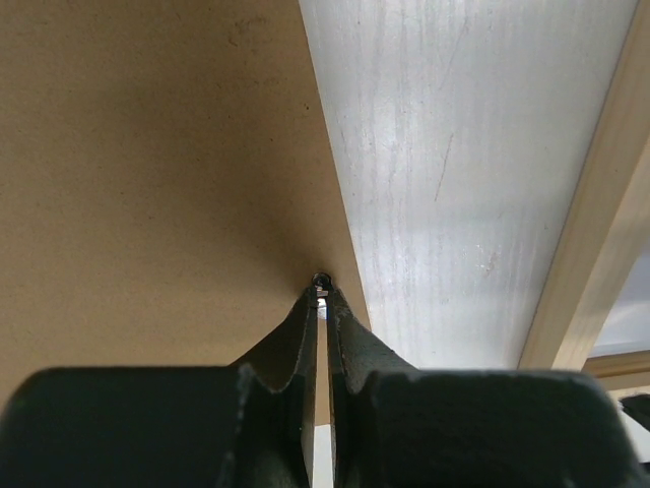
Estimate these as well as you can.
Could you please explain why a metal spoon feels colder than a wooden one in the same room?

Metal conducts heat away from your hand faster than wood does, so it feels colder even at the same temperature.

Please compute the straight-line distance between the spot at pixel (439, 141) and the spot at pixel (209, 155). Report lengths in inches. Roughly is fine.

Approximately 3 in

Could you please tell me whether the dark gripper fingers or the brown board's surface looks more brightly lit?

The brown board's surface looks more brightly lit than the dark gripper fingers.

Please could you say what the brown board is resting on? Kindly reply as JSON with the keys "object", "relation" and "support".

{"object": "brown board", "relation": "on", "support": "whitish surface"}

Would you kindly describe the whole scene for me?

A dark two-fingered gripper points down at a flat brown board near its edge, with a small shiny item by the fingertips. The board lies on a scuffed whitish surface, and pale wooden bars can be seen on the right.

Need depth of the spot at pixel (406, 255) from the camera. Report lengths in inches. Roughly is fine.

Approximately 6 in

Tell me the distance between the camera and the table at (457, 153). Report lengths in inches. Roughly is fine.

Approximately 5 in

